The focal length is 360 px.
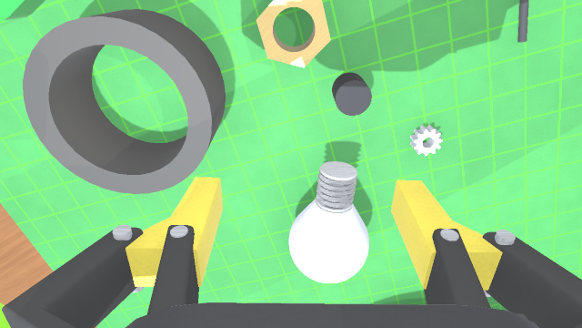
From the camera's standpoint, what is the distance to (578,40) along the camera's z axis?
231 millimetres

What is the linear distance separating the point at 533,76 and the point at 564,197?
107 mm

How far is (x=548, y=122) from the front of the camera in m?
0.256

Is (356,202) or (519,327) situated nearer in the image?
(519,327)

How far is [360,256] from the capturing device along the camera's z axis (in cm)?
24.6

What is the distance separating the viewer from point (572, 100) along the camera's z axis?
249 mm

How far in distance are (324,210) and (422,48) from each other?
122 millimetres

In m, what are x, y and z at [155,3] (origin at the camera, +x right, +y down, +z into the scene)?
(-0.083, -0.098, 0.221)

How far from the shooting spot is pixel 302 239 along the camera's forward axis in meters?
0.246

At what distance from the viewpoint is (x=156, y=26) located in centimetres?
19.4

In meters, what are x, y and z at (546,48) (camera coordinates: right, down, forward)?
(0.164, -0.074, 0.233)

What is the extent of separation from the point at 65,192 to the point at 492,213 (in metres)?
0.336

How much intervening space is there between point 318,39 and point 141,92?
0.125 metres

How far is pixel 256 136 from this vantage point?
0.261 m

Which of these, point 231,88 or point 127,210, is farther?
point 127,210

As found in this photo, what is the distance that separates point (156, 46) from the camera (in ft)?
0.612

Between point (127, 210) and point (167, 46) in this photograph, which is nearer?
point (167, 46)
